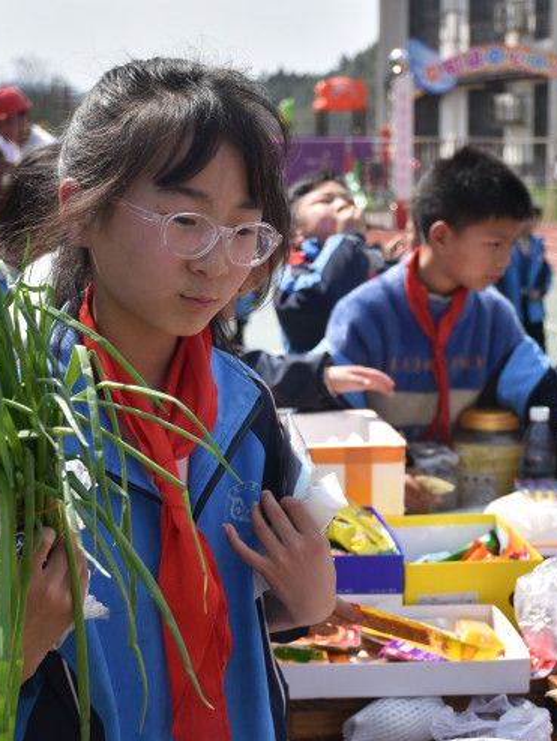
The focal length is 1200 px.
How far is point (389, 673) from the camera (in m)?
1.907
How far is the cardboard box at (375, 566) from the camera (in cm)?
211.1
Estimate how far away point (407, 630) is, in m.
2.045
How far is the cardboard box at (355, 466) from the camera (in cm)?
251.4
